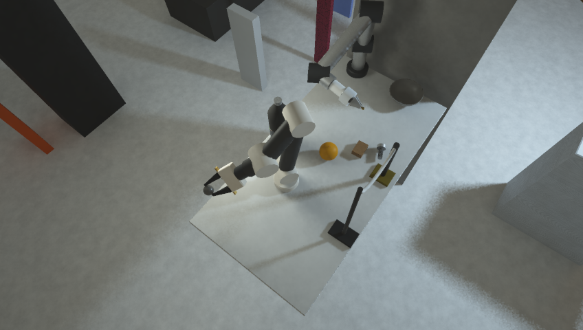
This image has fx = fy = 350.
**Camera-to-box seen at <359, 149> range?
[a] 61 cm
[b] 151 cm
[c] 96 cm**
b

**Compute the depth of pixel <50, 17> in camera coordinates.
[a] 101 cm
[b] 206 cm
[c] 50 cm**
b

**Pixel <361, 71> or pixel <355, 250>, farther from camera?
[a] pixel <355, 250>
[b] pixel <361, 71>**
a

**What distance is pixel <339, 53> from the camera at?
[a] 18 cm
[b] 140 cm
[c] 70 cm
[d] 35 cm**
b

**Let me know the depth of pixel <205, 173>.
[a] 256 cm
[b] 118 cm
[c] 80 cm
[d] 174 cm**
a

